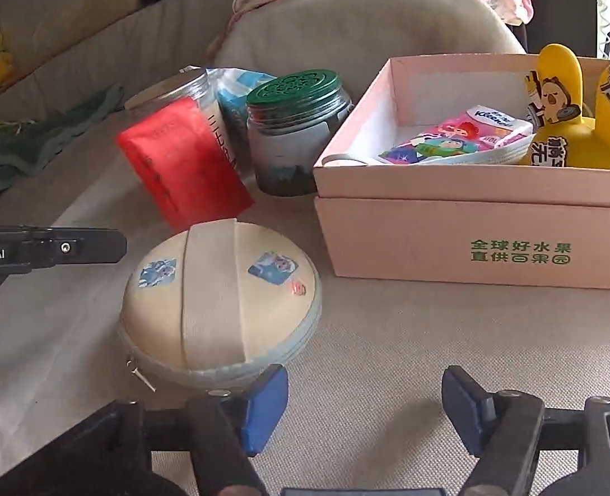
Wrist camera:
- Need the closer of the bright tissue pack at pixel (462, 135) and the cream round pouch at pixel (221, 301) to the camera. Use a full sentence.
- In this photo, of the bright tissue pack at pixel (462, 135) and the cream round pouch at pixel (221, 301), the one closer to the camera is the cream round pouch.
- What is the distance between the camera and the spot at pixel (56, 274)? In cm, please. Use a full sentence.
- The spot at pixel (56, 274) is at a depth of 33.3 centimeters.
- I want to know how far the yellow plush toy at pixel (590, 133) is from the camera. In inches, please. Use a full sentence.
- The z-distance from the camera to the yellow plush toy at pixel (590, 133) is 7.7 inches.
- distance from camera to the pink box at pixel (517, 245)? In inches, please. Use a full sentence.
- The depth of the pink box at pixel (517, 245) is 6.8 inches.
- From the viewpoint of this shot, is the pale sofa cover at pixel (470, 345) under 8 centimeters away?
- No
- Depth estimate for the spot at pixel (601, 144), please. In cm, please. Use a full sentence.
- Relative to the camera, the spot at pixel (601, 144) sits at a depth of 18.8 centimeters.
